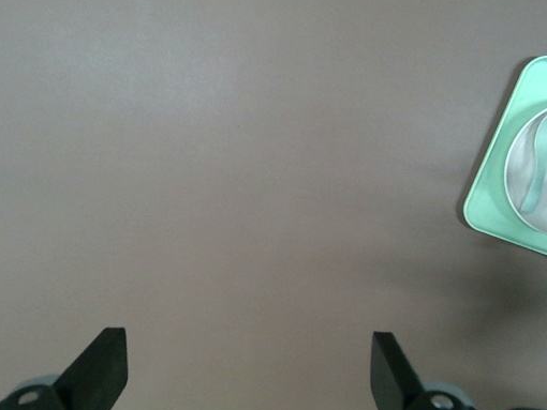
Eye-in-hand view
Find the distance between the point at (x=171, y=4) and the point at (x=75, y=316). In inches, please. Digits only.
=> 19.9
Q: distance between the point at (x=507, y=78) and the point at (x=441, y=286) (inches)? Digits only.
=> 12.8
depth from camera for the point at (x=416, y=319)
In inches, please. Digits only.
=> 25.9
The point at (x=441, y=286): more than 30 inches from the lens or not?
=> no
The point at (x=20, y=186) closer than 20 inches to the lens?
=> no
Could you estimate how far the point at (x=481, y=321) is from the camera (inches)? Digits only.
=> 25.8
In this picture, how far from the camera is the point at (x=507, y=78) (inches)? Digits only.
=> 23.4
How far does the camera sit from the point at (x=75, y=316) (inches)? Digits only.
=> 26.4
